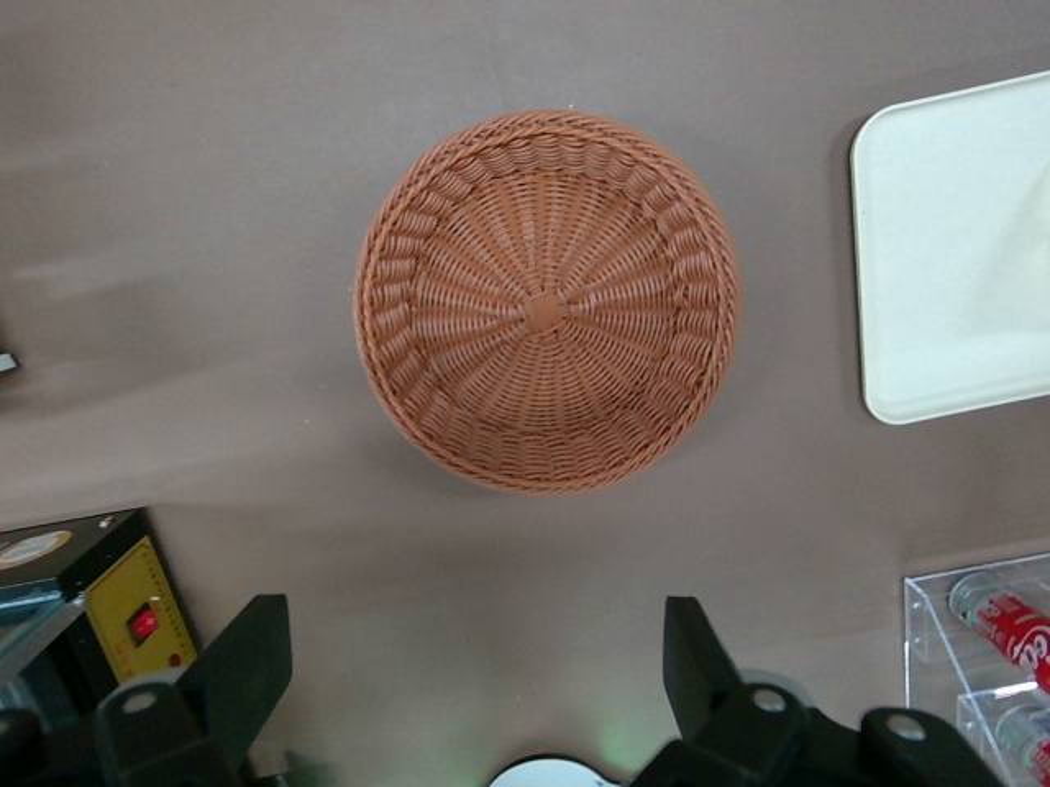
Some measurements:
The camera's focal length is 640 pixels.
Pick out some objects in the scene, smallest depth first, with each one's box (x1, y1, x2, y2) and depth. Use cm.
- white tray: [851, 72, 1050, 425], 51.3 cm
- brown wicker basket: [356, 110, 738, 494], 52.4 cm
- red soda bottle: [948, 571, 1050, 692], 59.5 cm
- clear acrylic box: [904, 554, 1050, 787], 65.0 cm

